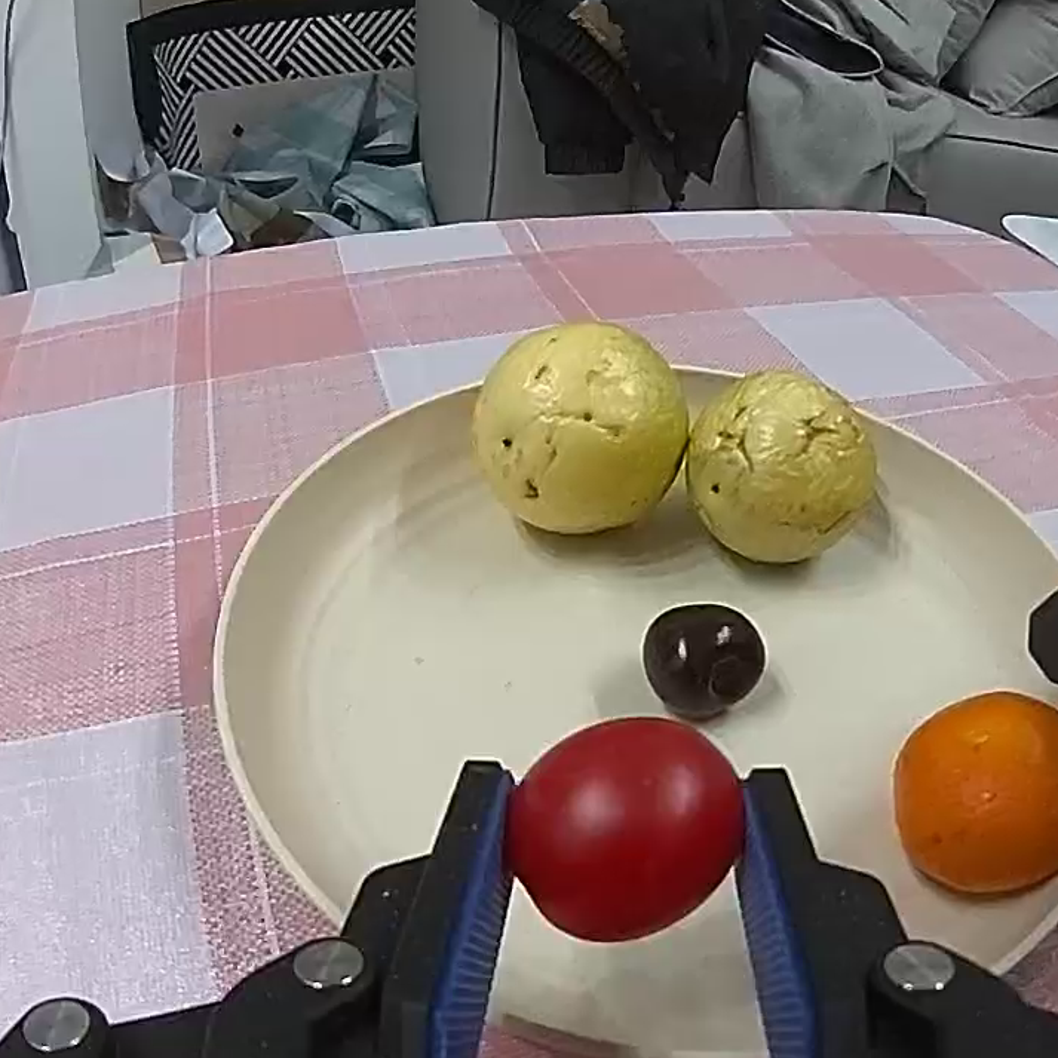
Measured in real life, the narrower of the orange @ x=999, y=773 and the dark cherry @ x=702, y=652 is the dark cherry.
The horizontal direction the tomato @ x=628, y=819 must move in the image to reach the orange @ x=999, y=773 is right.
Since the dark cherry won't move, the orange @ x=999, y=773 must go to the left in the image to meet it.
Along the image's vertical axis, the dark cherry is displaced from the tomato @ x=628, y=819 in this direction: up.
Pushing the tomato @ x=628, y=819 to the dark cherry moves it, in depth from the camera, farther
